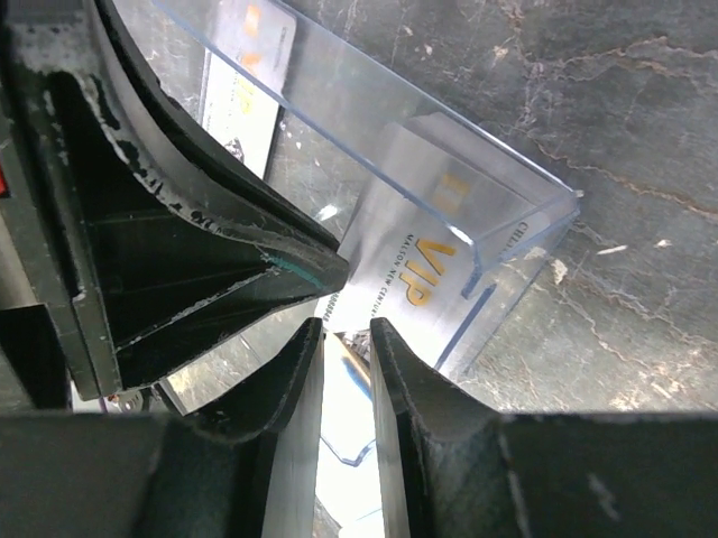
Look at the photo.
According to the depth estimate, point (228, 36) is 22.7 centimetres from the camera.
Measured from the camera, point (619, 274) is 14.2 centimetres away.
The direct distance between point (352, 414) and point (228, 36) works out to 19.5 centimetres.
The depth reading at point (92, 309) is 9.7 centimetres.
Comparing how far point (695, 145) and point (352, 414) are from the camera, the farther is point (352, 414).
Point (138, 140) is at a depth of 7.5 centimetres.
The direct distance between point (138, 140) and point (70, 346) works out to 5.4 centimetres.
